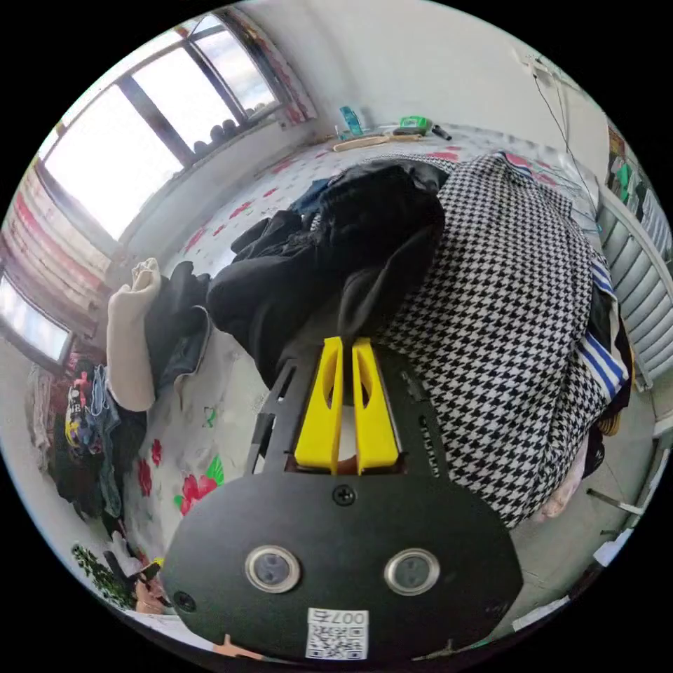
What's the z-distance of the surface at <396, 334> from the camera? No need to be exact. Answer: 15 cm
